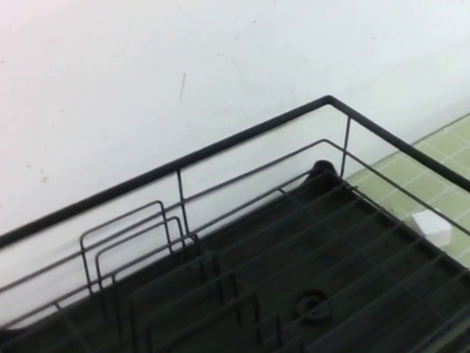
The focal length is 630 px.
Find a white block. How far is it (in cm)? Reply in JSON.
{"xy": [428, 224], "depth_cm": 69.6}
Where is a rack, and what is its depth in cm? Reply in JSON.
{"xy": [236, 284], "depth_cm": 63.6}
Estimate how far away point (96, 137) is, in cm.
57.0
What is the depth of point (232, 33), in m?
0.612
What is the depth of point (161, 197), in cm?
64.8
